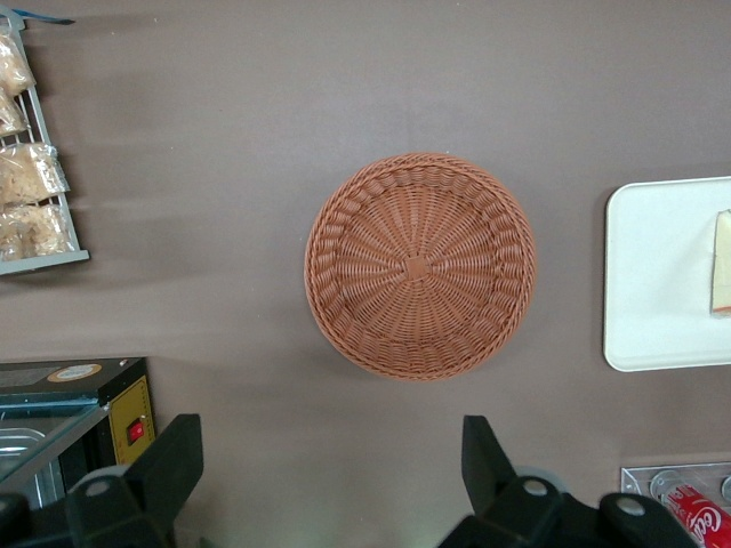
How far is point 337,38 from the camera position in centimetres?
56.4

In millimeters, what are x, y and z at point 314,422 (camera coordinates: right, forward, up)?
(-80, 656, -212)

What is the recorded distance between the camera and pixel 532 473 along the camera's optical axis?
669 mm

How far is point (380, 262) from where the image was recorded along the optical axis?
599 millimetres

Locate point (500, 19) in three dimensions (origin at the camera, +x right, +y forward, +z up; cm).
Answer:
(16.8, 56.0, 33.1)

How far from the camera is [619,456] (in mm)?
665

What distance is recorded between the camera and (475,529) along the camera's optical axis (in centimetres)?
8.4

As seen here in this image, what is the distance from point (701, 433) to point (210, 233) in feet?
2.538

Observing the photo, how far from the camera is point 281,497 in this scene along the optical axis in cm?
67.7

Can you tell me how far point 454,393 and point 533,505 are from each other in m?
0.569

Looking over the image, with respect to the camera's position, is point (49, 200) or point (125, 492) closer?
point (125, 492)

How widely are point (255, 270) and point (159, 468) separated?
20.17 inches

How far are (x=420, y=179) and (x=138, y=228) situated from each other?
0.389 metres

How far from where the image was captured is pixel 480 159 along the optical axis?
590 millimetres

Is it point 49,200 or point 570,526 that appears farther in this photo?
point 49,200

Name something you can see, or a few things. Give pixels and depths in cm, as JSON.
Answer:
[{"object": "basket", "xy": [418, 266], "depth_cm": 60.0}, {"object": "tray", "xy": [663, 274], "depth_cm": 61.5}]

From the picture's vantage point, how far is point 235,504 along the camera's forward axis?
2.225 feet
